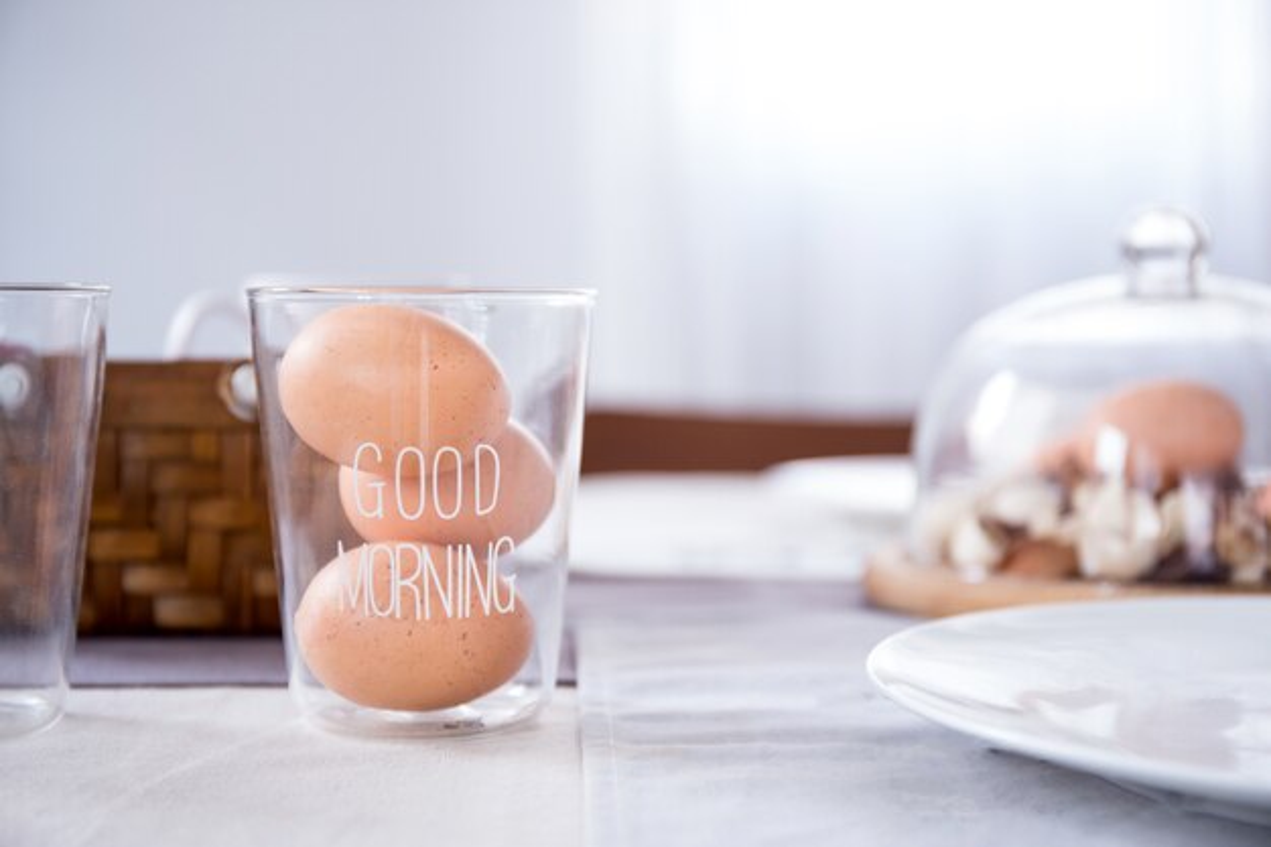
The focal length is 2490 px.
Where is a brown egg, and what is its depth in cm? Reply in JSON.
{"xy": [411, 628], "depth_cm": 60.0}
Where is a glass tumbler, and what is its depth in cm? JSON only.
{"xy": [423, 498], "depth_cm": 60.4}
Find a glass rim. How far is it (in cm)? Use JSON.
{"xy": [415, 293], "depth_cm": 60.3}
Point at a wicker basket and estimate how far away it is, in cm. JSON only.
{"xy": [177, 506], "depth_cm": 74.5}
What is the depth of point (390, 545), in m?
0.603
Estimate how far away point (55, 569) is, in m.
0.612
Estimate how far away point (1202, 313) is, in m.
0.862
